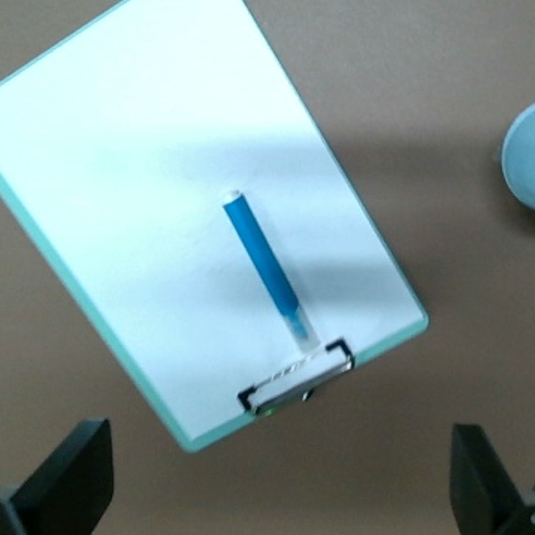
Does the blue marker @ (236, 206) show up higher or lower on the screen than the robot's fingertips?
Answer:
higher
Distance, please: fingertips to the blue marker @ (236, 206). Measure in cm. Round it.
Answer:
26 cm
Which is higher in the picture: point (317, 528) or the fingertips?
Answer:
the fingertips
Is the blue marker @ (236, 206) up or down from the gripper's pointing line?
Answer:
up
